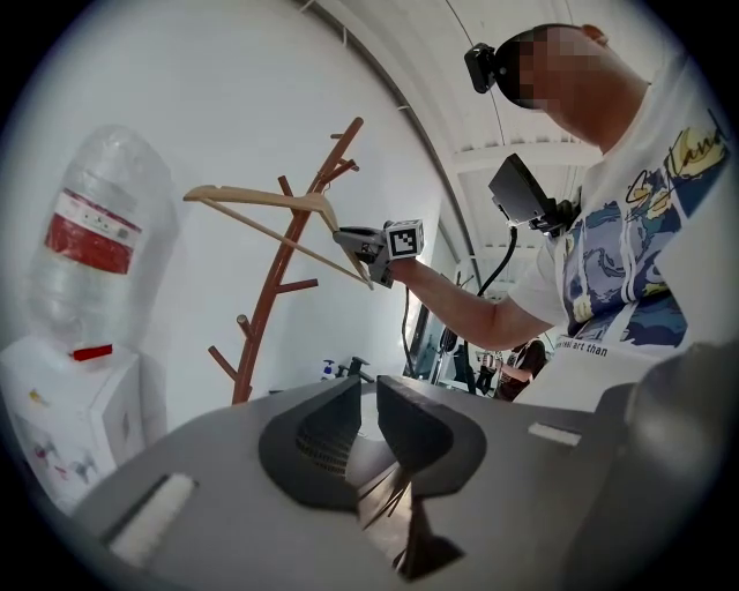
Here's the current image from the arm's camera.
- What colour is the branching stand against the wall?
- Reddish brown.
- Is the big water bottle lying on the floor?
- No, it is upside down on top of a white dispenser.
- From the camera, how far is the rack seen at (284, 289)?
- 34.1 centimeters
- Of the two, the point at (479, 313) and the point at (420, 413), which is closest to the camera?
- the point at (420, 413)
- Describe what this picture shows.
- A person wearing head-mounted gear uses a hand-held gripper with a marker cube to hold a wooden hanger near a coat stand, with a water dispenser to the left and another gripper's jaws in the foreground.
